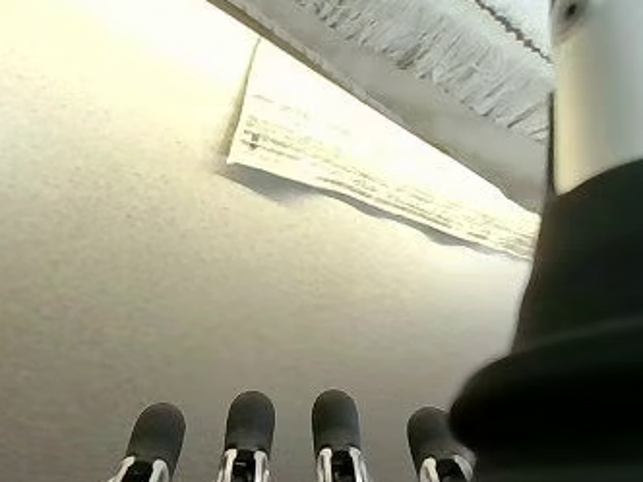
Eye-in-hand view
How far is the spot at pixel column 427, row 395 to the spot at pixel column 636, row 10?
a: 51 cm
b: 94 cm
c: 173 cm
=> b
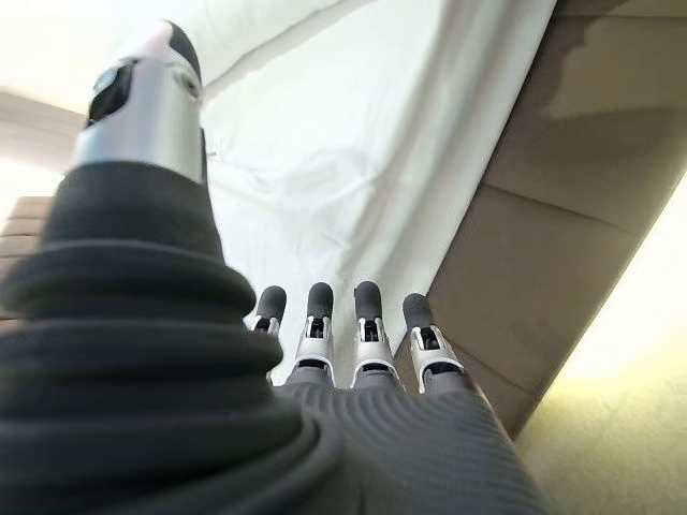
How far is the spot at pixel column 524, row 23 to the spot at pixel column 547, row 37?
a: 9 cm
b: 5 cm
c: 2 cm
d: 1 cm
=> b
